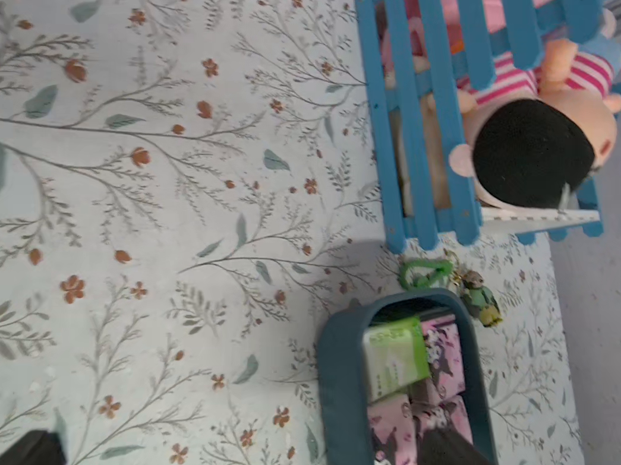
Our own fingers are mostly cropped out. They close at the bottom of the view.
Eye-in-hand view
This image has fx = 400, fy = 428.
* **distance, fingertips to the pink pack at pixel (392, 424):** 10.7 inches
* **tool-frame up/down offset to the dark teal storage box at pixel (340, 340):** down: 5.9 inches
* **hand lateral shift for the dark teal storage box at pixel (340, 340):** right: 3.0 inches
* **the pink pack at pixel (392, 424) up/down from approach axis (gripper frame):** down: 7.6 inches
